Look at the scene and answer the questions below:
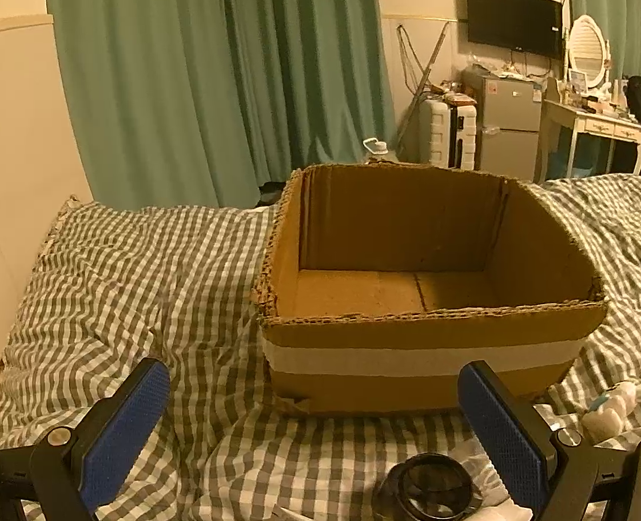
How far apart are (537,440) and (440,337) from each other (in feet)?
0.501

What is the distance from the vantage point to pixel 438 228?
1.334ft

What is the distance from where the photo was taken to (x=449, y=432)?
25.9 cm

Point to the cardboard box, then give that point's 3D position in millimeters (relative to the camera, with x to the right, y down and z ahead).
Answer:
(418, 294), at (118, 41, 408)

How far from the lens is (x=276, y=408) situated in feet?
0.968

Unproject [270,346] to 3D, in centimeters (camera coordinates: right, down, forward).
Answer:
(-3.3, 5.6, 22.4)

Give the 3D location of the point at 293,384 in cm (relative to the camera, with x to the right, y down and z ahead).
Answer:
(-2.0, 9.2, 25.0)

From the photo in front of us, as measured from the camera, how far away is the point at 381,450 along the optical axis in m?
0.256

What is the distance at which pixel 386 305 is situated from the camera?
0.396 metres

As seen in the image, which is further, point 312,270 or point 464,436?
point 312,270

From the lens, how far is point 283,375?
0.800ft

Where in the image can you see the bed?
(144, 283)

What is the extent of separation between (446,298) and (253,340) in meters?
0.229

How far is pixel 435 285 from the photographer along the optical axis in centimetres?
41.9

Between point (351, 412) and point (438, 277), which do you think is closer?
point (351, 412)

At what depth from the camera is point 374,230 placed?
41.8cm

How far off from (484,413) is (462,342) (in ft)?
0.448

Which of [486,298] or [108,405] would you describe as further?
[486,298]

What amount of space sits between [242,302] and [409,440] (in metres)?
0.257
